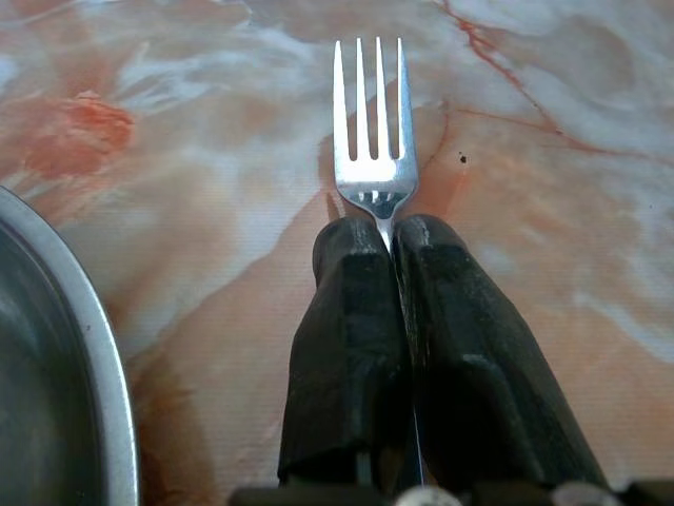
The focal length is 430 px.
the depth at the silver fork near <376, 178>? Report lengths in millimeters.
136 millimeters
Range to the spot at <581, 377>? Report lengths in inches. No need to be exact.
4 inches
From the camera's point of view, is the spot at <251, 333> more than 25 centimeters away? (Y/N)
N
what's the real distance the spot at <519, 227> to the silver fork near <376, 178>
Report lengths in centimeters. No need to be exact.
5 centimeters
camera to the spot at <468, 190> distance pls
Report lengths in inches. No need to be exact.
6 inches
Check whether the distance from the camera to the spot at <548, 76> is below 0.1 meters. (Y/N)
N
